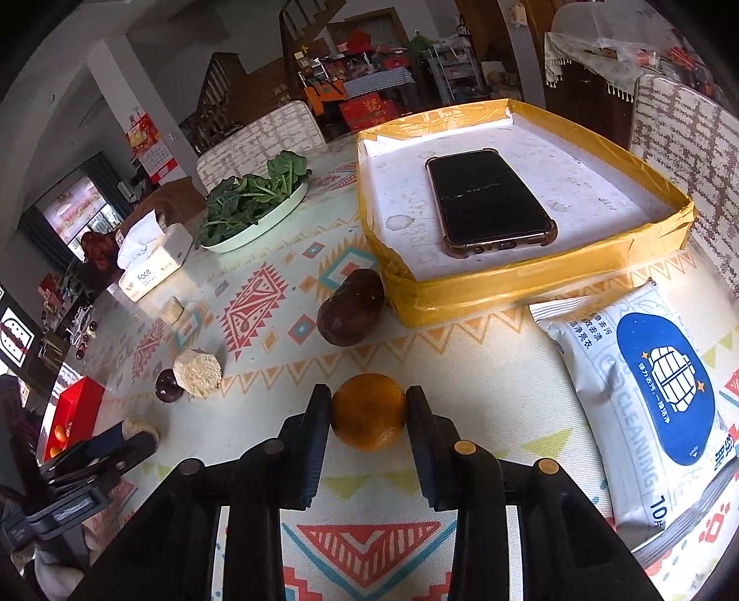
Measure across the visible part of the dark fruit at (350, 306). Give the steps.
True size ≈ 3.1 cm
Opposite edges: (334, 291), (375, 329)
Size in the image = sqrt((375 - 334)^2 + (329 - 291)^2) = 56 px
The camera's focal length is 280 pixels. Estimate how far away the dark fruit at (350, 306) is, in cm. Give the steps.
Depth = focal length * true size / size in the image = 280 * 3.1 / 56 = 15.5 cm
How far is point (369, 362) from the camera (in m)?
0.154
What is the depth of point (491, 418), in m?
0.112
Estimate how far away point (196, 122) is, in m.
2.284
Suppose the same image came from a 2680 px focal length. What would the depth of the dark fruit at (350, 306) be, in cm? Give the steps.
Depth = focal length * true size / size in the image = 2680 * 3.1 / 56 = 148.4 cm
